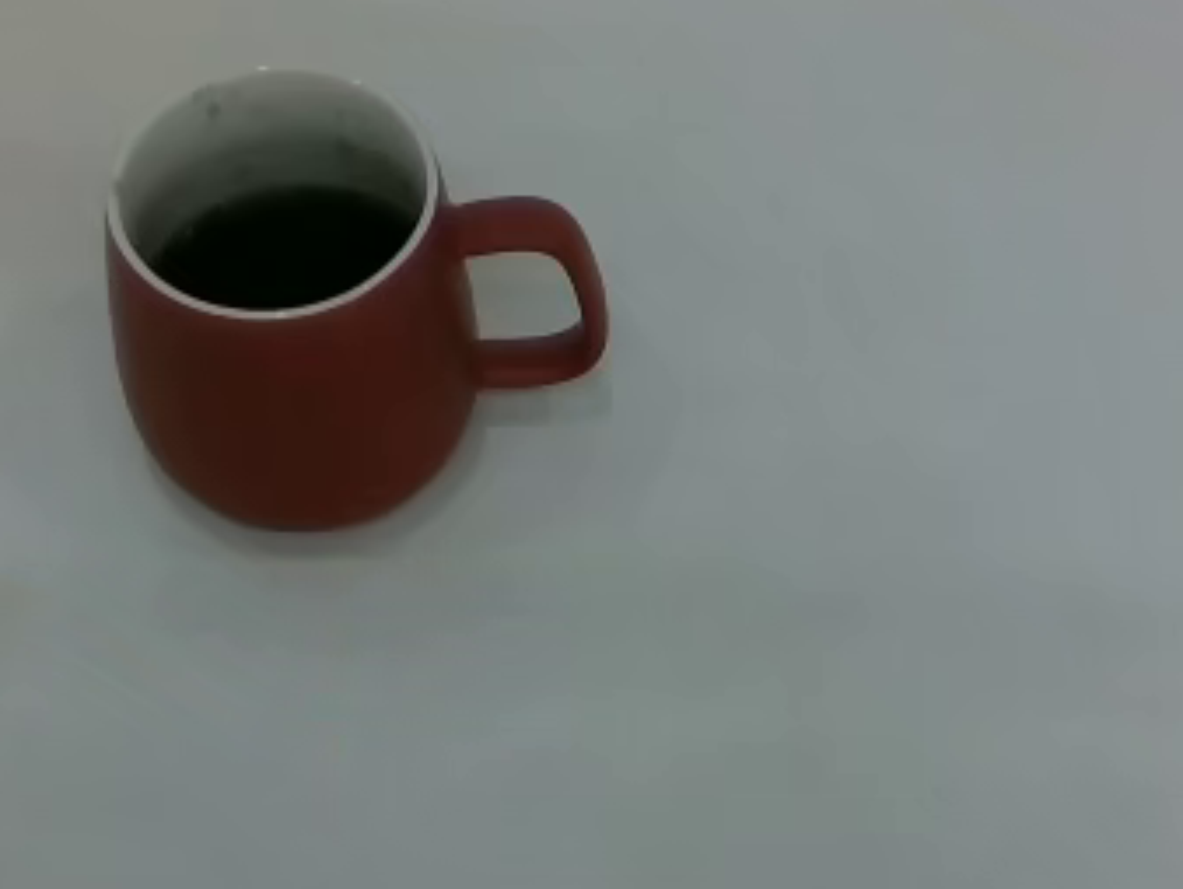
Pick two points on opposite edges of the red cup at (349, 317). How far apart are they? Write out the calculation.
Physical span ≈ 11.2 cm
Edges: (193, 96), (447, 457)
Apparent span = sqrt((447 - 193)^2 + (457 - 96)^2) = 441 px
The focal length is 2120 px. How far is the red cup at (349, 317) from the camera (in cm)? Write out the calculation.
Depth = focal length * physical span / apparent span = 2120 * 11.2 / 441 = 53.8 cm
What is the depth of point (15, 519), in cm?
57.7
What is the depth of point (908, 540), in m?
0.57
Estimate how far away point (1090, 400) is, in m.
0.60
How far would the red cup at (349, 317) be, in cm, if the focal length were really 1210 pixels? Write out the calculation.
Depth = focal length * physical span / apparent span = 1210 * 11.2 / 441 = 30.7 cm
